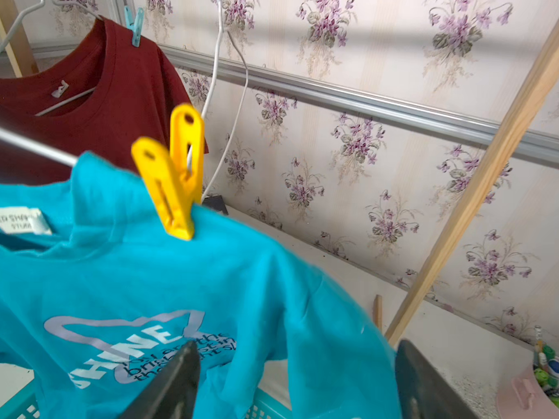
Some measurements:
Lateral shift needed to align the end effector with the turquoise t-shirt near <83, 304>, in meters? left by 0.148 m
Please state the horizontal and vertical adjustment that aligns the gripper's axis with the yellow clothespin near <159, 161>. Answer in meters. left by 0.058 m and up by 0.049 m
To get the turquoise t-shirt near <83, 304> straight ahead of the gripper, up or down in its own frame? down
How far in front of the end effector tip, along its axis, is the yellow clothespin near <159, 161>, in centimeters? about 4.6 cm
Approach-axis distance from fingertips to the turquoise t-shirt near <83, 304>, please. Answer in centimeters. about 7.6 cm
